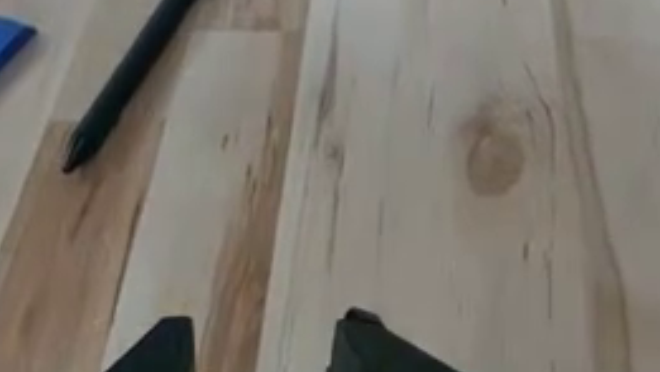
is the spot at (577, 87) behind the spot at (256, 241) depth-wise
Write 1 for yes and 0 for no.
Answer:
1
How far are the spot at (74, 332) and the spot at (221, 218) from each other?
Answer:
5.7 cm
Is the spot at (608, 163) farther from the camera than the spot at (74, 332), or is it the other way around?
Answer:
The spot at (608, 163)
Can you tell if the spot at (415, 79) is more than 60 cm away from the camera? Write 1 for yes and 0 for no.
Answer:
0
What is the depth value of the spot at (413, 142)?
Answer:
27.1 cm
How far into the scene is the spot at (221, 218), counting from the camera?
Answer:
25.2 cm
